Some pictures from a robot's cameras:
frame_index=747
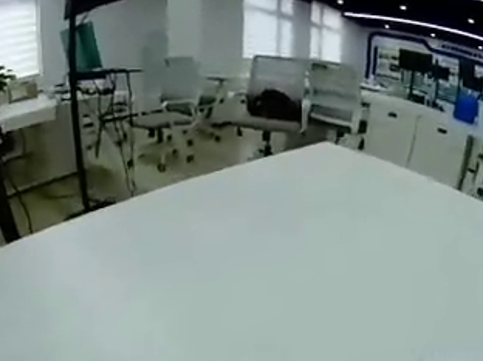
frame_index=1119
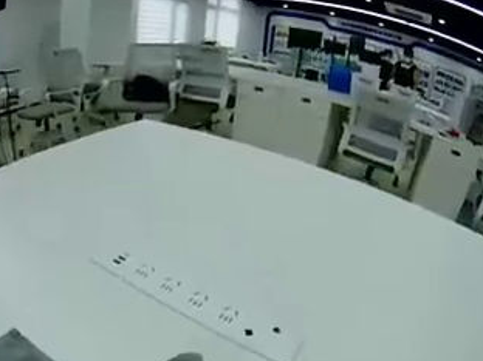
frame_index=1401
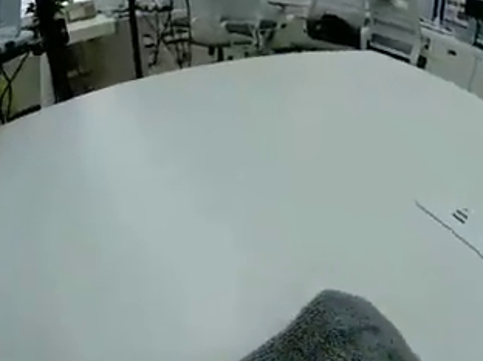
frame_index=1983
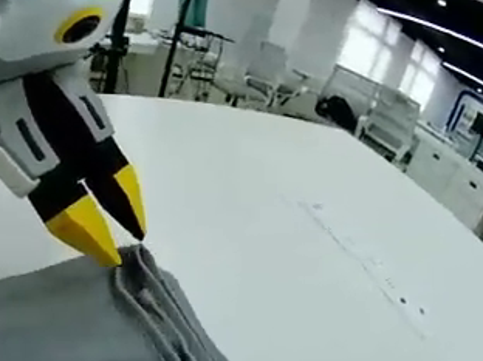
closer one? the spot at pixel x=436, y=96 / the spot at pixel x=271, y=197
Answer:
the spot at pixel x=271, y=197
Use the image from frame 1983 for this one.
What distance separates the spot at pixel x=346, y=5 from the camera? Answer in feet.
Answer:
13.7 ft
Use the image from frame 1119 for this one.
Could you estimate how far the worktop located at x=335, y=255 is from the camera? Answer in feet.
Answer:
1.7 ft
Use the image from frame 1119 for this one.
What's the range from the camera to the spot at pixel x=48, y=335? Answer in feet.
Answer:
0.9 ft
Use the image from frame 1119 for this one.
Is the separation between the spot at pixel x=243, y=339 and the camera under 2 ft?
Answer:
yes
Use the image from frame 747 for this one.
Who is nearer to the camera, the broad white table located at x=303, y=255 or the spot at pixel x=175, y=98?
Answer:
the broad white table located at x=303, y=255
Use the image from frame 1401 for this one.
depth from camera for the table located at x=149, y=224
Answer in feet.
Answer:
0.7 ft
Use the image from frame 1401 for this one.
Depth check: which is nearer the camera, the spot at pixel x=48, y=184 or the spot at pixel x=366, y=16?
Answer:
the spot at pixel x=48, y=184
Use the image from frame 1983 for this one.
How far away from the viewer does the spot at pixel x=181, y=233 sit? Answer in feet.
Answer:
1.1 ft
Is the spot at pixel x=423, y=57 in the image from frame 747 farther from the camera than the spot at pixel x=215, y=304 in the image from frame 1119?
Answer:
yes
